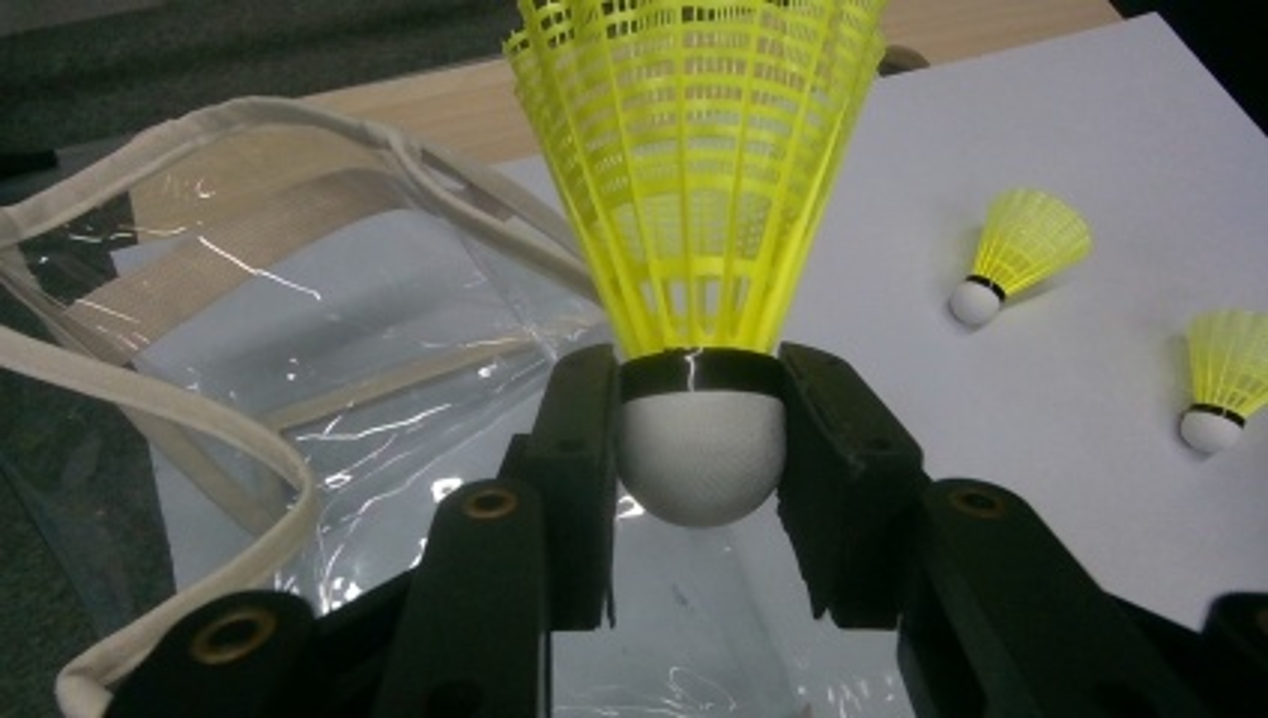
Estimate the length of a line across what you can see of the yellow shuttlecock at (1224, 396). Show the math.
Actual size ≈ 8.1 cm
Edges: (1224, 312), (1224, 447)
Apparent size = 447 − 312 = 135 px
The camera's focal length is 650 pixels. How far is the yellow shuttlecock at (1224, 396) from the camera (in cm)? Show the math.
Distance = focal length × actual size / apparent size = 650 × 8.1 / 135 = 39.0 cm
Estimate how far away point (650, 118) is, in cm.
7.8
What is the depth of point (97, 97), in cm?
113.9
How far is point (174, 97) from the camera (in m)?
1.161
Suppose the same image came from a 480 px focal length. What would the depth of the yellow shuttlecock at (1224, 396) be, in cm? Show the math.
Distance = focal length × actual size / apparent size = 480 × 8.1 / 135 = 28.8 cm
